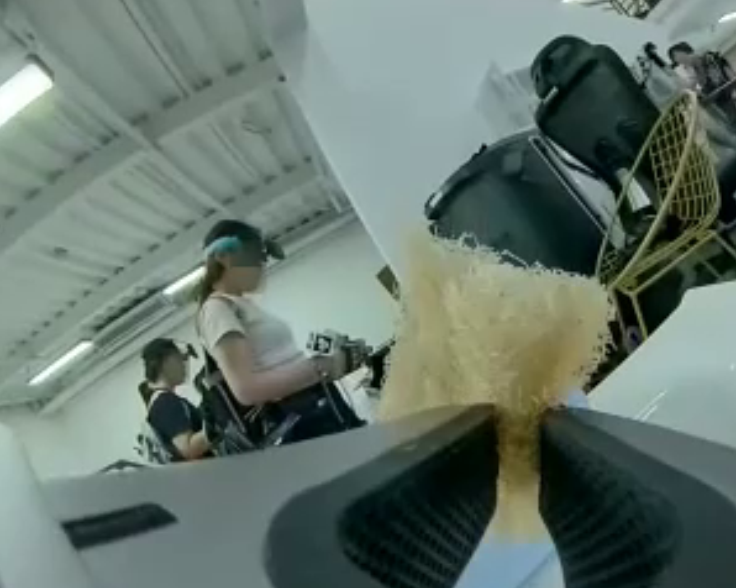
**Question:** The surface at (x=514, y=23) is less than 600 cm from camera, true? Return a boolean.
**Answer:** True

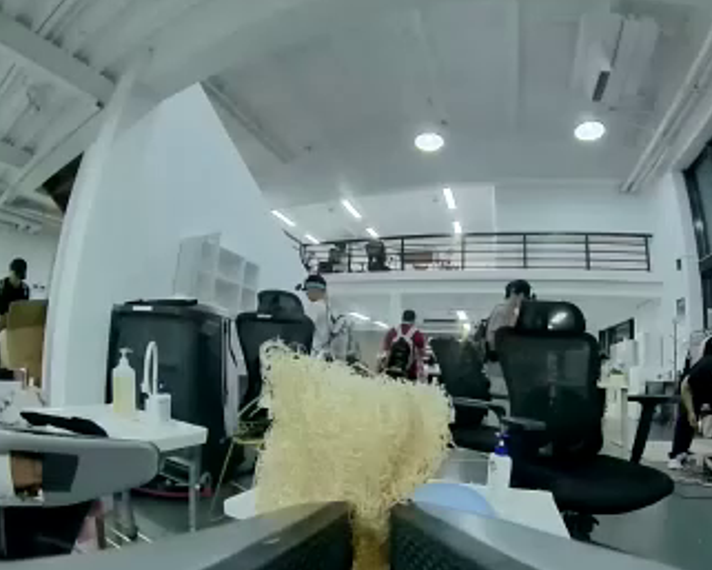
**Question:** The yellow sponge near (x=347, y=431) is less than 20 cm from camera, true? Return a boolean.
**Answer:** True

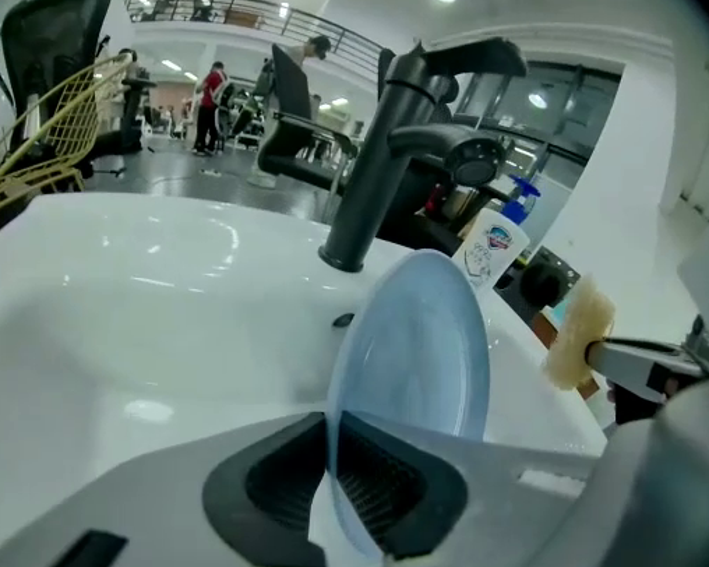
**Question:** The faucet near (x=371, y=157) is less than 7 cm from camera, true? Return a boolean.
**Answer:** False

